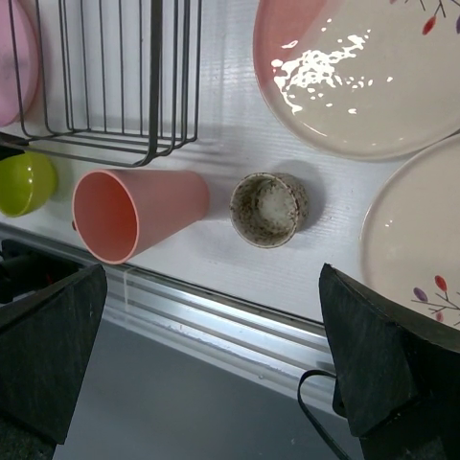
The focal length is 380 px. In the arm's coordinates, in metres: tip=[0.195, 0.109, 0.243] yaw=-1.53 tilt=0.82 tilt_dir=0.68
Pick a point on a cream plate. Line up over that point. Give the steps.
Cream plate: pixel (377, 79)
Spot straight below the gripper: (360, 194)
Gap right in the picture ≈ 0.007 m
Gap up in the picture ≈ 0.098 m
Picture right, in the arm's axes = (cos(yaw), sin(yaw)) = (cos(-1.53), sin(-1.53)) = (0.041, -0.999)
Picture up, in the arm's axes = (-sin(yaw), cos(yaw)) = (0.999, 0.041)
Move = gap right × picture right + gap up × picture up = 0.007 × (0.041, -0.999) + 0.098 × (0.999, 0.041) = (0.098, -0.003) m
Target = tip + move = (0.195, 0.109) + (0.098, -0.003) = (0.293, 0.106) m
Length of the move = √(0.098² + (-0.003)²) = 0.098 m
Lined up before the move (within 0.02 m)? 0.098 ≥ 0.02, so no
